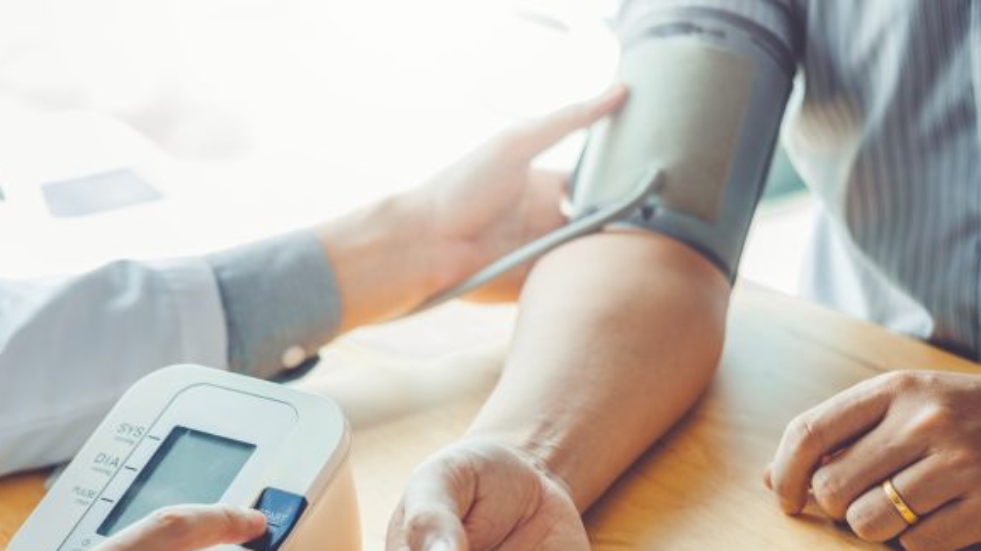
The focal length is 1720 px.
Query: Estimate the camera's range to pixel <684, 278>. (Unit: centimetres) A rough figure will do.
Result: Approx. 91 centimetres
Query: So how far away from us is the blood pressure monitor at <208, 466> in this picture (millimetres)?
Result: Approx. 750 millimetres
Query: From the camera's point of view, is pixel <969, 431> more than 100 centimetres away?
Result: No
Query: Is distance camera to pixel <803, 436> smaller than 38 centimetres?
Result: No
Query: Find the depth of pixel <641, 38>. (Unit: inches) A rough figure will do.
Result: Approx. 39 inches
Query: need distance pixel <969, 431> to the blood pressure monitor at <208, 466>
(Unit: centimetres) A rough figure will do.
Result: Approx. 34 centimetres
